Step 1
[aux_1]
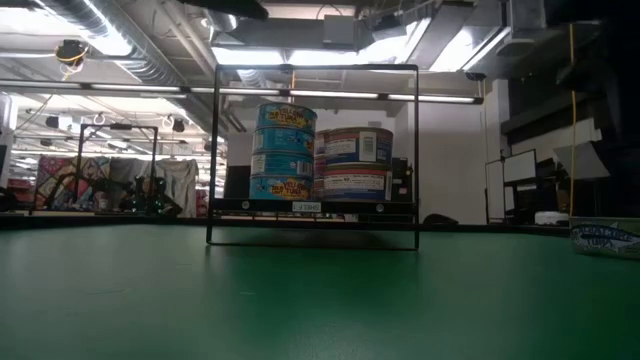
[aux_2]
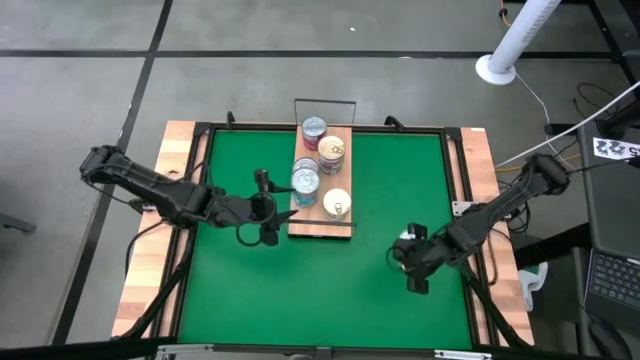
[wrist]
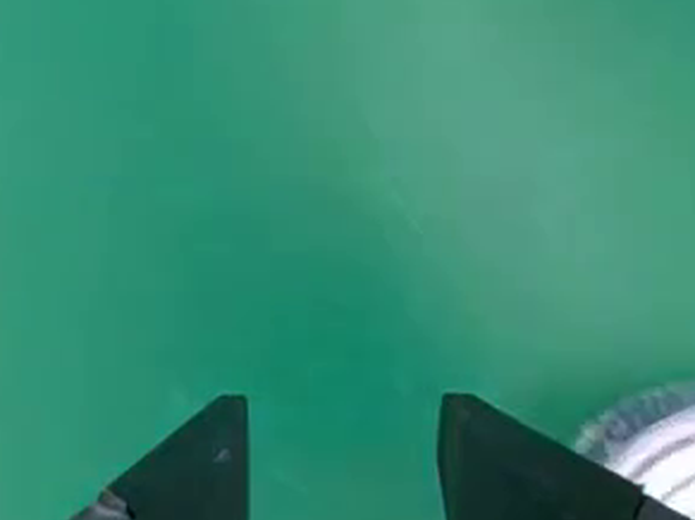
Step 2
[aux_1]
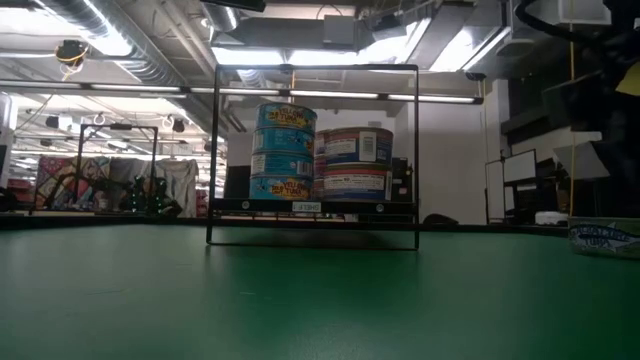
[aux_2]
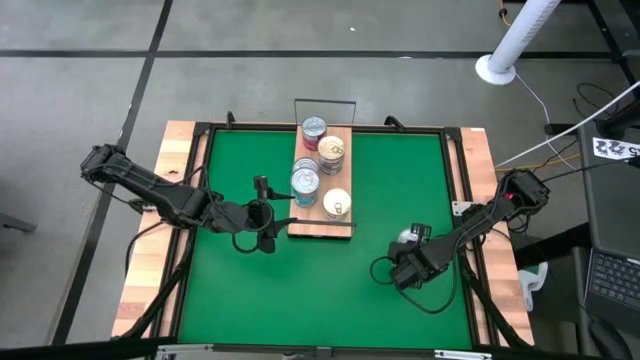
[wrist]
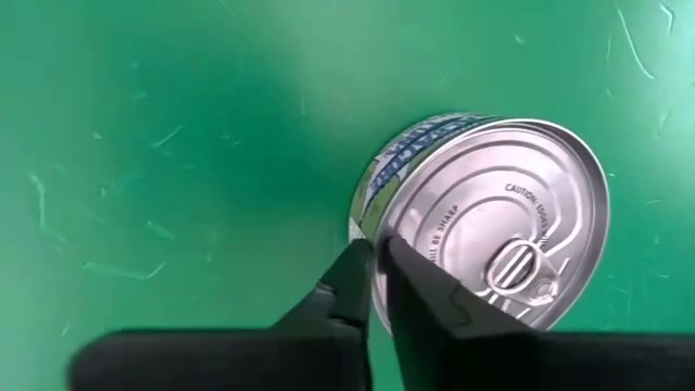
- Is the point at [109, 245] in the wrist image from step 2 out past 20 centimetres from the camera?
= Nope
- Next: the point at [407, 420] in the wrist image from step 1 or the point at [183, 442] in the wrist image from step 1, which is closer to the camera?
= point at [183, 442] in the wrist image from step 1
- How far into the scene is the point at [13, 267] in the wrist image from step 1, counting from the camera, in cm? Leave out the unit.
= 19.7
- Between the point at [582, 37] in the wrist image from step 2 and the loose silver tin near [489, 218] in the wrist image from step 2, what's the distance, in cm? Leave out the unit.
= 7.4
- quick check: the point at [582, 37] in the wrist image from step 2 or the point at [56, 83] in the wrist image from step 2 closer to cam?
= point at [56, 83] in the wrist image from step 2
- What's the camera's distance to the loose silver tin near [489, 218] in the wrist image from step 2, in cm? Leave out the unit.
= 11.2
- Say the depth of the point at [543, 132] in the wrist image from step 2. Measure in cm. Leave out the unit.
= 10.8
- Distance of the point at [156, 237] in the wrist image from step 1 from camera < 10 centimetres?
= Nope
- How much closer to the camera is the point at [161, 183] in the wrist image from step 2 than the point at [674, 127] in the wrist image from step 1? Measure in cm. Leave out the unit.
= 9.5
